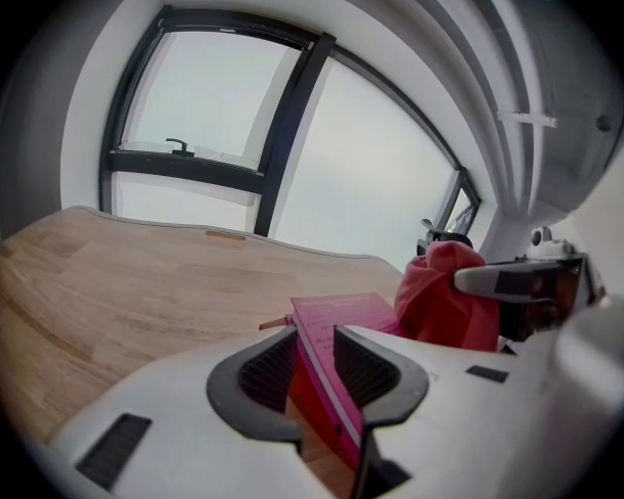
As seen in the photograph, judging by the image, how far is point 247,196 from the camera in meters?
0.73

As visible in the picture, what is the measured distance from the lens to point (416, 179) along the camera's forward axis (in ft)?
3.42

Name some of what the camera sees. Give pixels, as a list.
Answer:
- book [342,325]

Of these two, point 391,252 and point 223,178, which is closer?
point 223,178

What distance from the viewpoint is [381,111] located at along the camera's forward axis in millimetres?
750

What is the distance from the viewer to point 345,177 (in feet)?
2.89

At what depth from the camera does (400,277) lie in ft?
1.85

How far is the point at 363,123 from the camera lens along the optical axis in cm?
76.2

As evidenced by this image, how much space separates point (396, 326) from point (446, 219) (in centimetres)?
178.7

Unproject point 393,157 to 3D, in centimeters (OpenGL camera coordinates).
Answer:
(56.5, 64.5, -91.1)

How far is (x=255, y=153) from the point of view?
2.230 ft

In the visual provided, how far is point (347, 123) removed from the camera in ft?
2.43

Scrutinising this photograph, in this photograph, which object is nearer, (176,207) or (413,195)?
(176,207)

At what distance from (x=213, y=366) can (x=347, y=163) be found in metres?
1.01

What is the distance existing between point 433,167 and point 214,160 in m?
1.61

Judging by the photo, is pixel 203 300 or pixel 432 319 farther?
pixel 203 300

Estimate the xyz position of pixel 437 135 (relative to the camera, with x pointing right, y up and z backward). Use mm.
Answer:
(1020, 946, -876)

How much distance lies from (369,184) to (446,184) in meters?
1.00
